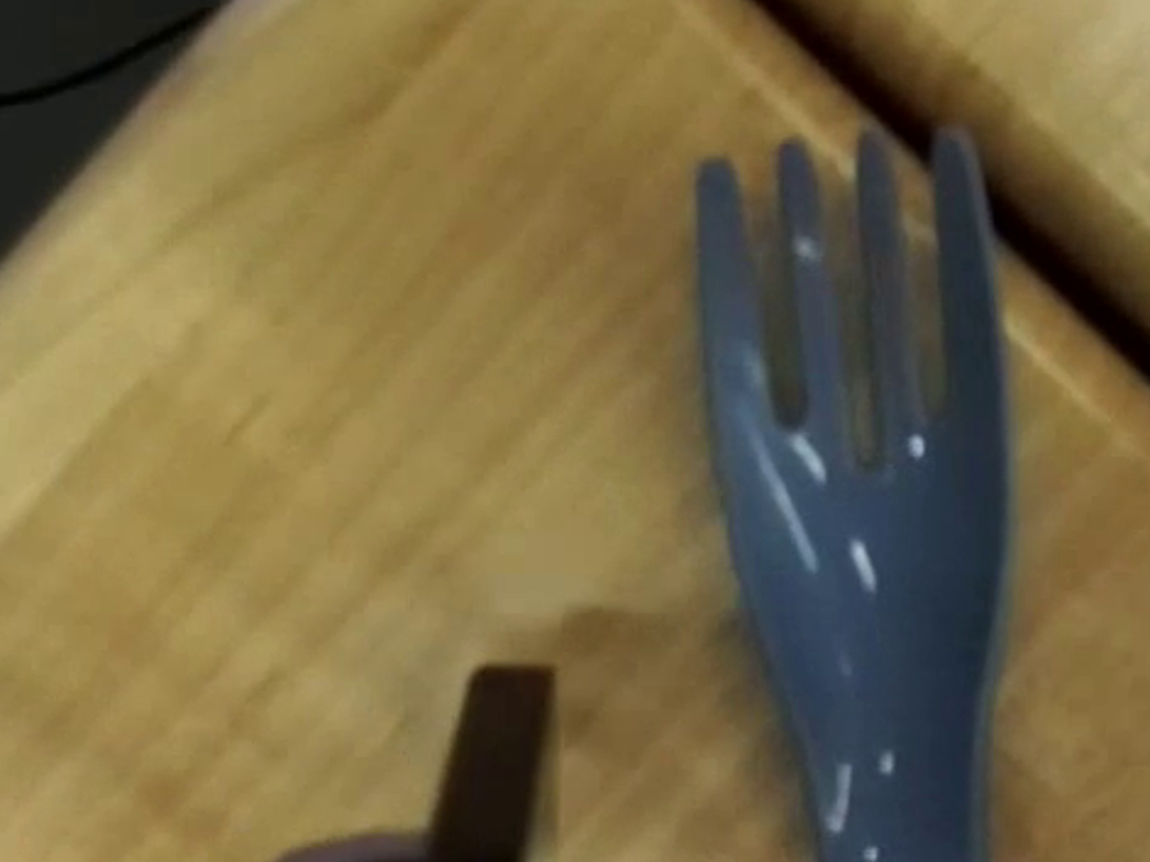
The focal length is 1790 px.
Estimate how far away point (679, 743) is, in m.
0.170
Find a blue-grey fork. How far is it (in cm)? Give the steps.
Pixel: (880, 653)
Endpoints: (754, 647), (1000, 630)
Apparent span = √((1000 − 754)² + (647 − 630)²) = 247 px
Real span ≈ 2.2 cm
Distance from the camera = focal length × real span / apparent span = 1790 × 2.2 / 247 = 15.9 cm
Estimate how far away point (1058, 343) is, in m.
0.164
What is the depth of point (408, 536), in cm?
17.2
